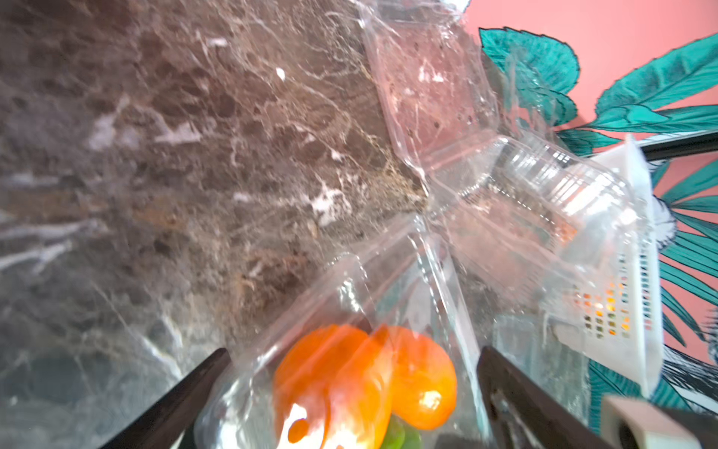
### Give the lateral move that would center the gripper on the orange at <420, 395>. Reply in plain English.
The lateral move that lines the hand up with the orange at <420, 395> is 1.5 in right.

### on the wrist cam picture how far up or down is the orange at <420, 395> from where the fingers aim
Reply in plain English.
In the wrist view, the vertical jog that puts the tool tip in line with the orange at <420, 395> is 2.3 in down.

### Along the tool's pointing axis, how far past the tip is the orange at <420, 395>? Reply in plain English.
For the fingertips to be even with the orange at <420, 395>, the arm must advance 0.8 in.

